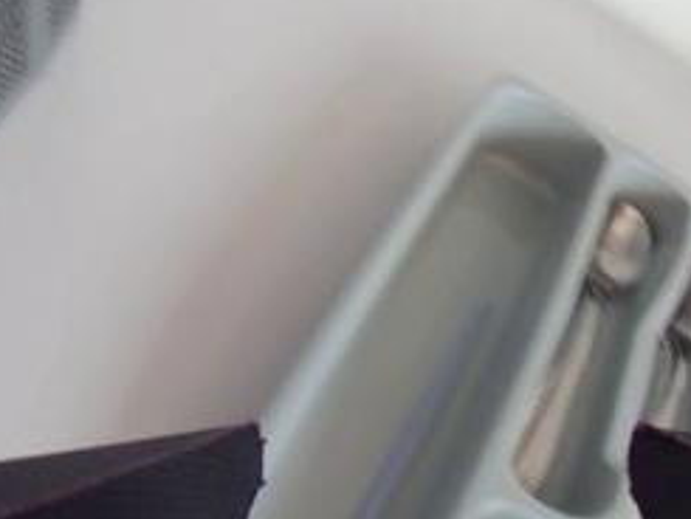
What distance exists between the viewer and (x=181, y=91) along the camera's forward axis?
0.383 metres

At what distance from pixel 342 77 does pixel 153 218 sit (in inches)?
6.69

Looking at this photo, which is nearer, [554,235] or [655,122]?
[554,235]

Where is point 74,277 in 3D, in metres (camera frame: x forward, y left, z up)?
(0.299, 0.135, -0.008)

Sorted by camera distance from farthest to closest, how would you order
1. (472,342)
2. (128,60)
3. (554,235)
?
(128,60) > (554,235) > (472,342)

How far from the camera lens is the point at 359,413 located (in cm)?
29.3

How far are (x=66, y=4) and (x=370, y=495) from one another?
33.5 cm

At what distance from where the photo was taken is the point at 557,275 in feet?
0.996

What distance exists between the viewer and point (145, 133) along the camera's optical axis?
358mm

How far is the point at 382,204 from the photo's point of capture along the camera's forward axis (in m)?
0.370

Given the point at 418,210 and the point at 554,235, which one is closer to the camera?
the point at 418,210

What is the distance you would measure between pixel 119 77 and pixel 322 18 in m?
0.162

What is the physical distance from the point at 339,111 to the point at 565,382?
0.216 meters

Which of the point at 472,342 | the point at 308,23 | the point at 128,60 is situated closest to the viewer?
the point at 472,342

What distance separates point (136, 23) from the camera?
0.409 m

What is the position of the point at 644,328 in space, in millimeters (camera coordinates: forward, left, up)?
(327, -164, -38)

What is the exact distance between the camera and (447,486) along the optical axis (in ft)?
0.846

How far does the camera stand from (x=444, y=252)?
0.357 meters

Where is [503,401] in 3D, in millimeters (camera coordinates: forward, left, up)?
(261, -66, -61)

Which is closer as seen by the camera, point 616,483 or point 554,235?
point 616,483

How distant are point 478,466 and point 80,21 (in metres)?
0.378

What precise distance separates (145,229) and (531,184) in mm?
238

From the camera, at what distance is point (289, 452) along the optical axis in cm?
27.4
